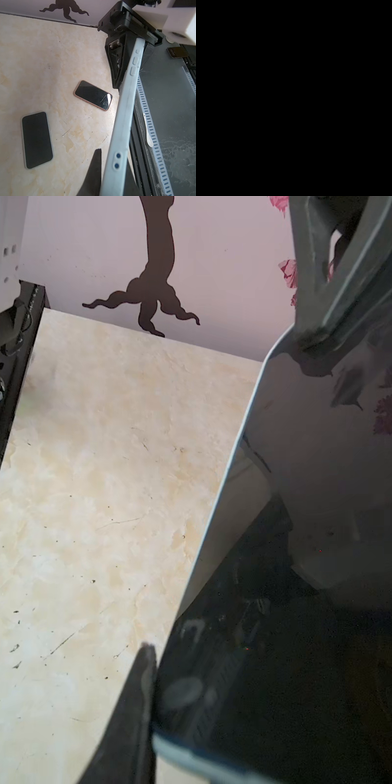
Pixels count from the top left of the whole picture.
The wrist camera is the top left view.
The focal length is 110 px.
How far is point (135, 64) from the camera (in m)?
0.099
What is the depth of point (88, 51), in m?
0.551
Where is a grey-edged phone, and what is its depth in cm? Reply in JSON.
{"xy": [37, 140], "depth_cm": 34.5}
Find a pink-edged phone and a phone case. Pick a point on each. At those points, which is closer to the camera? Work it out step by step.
Pink-edged phone: at (93, 95), depth ≈ 45.1 cm
Phone case: at (124, 118), depth ≈ 7.0 cm
Comparison: 7.0 < 45.1
Closer: phone case
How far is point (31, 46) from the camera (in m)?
0.482
